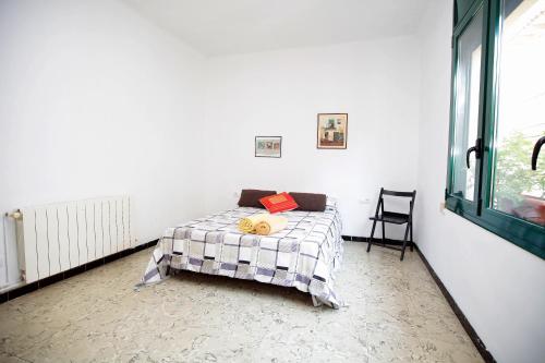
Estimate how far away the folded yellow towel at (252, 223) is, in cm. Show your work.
Edges: (237, 223), (269, 214)
Physical span: about 30.3 cm
Span in pixels = sqrt((269 - 237)^2 + (223 - 214)^2) = 33 px
Focal length: about 250 px
Depth = focal length * physical span / span in pixels = 250 * 30.3 / 33 = 229.5 cm
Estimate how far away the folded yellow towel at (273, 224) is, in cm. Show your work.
Edges: (254, 230), (287, 219)
Physical span: about 31.6 cm
Span in pixels = sqrt((287 - 254)^2 + (230 - 219)^2) = 35 px
Depth = focal length * physical span / span in pixels = 250 * 31.6 / 35 = 225.7 cm
